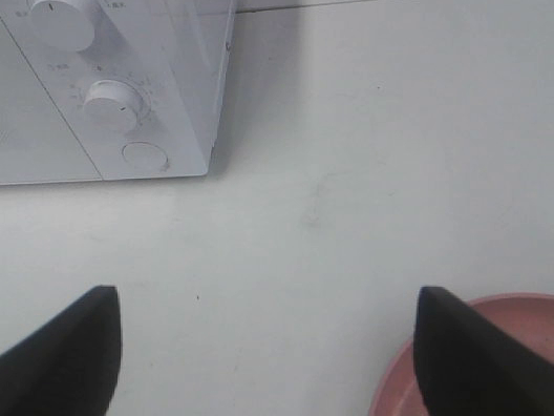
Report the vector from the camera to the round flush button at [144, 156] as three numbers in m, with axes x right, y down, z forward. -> (-0.098, -0.023, 0.416)
